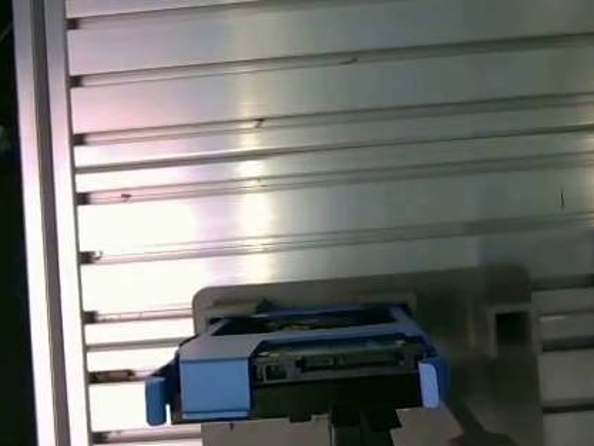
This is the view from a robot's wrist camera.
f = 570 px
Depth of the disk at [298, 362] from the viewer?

I'd say 0.218 m.

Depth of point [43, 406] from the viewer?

I'd say 0.384 m.

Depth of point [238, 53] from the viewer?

I'd say 0.381 m.

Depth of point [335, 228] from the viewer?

I'd say 0.373 m.

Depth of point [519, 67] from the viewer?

I'd say 0.366 m.

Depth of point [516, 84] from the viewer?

I'd say 0.366 m.

